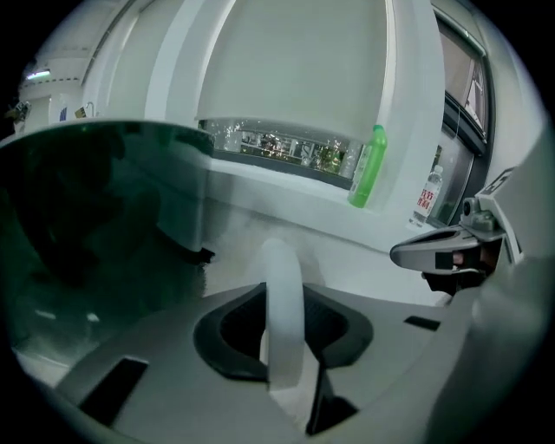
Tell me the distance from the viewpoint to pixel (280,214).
approx. 361 mm

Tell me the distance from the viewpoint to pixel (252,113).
approx. 410 mm

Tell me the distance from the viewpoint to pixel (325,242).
approx. 379 mm

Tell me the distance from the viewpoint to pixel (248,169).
approx. 468 mm

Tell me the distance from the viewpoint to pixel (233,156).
approx. 594 mm

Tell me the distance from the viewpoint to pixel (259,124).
approx. 452 mm

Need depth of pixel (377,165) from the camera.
approx. 258 mm

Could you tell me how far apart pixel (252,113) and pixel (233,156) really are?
approx. 239 mm

